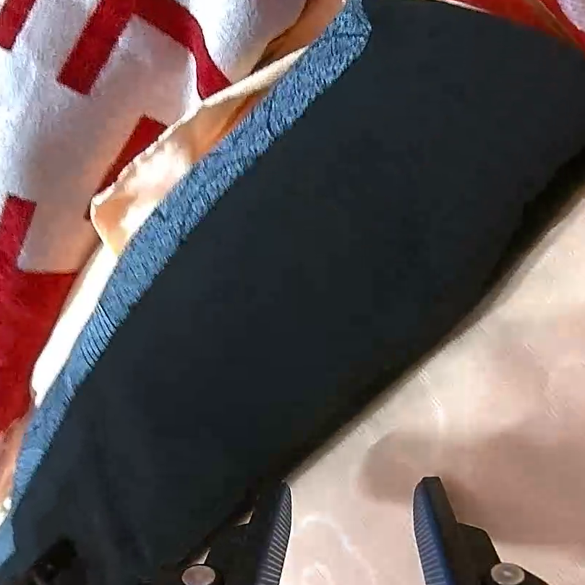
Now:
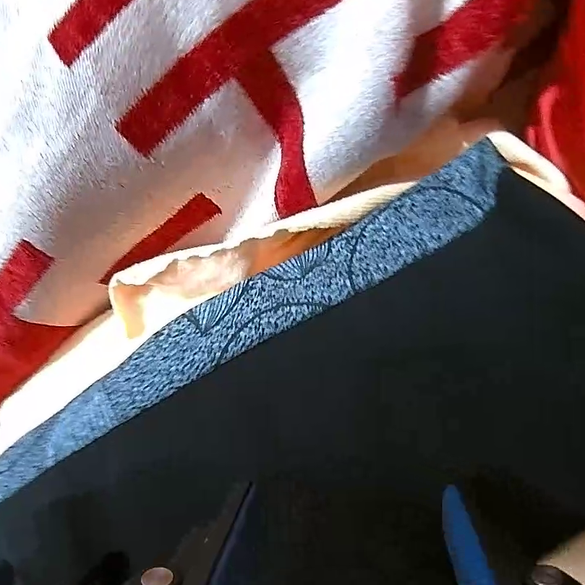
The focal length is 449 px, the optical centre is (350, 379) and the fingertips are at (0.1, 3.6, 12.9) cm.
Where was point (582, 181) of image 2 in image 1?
out of view
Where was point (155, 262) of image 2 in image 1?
[118, 177]
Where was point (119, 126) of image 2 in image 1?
[60, 79]
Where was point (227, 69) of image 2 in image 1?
[127, 10]
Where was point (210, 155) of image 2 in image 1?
[140, 79]
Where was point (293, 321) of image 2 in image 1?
[231, 179]
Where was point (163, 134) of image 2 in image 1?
[95, 73]
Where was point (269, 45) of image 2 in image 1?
out of view
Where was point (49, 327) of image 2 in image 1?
[53, 275]
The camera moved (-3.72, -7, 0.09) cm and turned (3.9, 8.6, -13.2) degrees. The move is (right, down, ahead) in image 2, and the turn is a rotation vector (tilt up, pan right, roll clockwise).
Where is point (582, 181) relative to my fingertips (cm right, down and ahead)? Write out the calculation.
Match in image 1: out of view, so can't triangulate
Estimated depth ≈ 14.6 cm
Right of the camera ≈ 9.1 cm
Down from the camera ≈ -7.8 cm
Offset = (right, down, depth) - fingertips = (9.1, -7.8, 14.6) - (0.1, 3.6, 12.9) = (9.0, -11.4, 1.7) cm
Between the fingers? no
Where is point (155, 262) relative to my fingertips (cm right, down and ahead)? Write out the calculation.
Match in image 1: (118, 177)
Lens distortion: too large to triangulate
Estimated depth ≈ 19.0 cm
Right of the camera ≈ -9.1 cm
Down from the camera ≈ -5.5 cm
Offset = (right, down, depth) - fingertips = (-9.1, -5.5, 19.0) - (0.1, 3.6, 12.9) = (-9.2, -9.1, 6.1) cm
Between the fingers? no
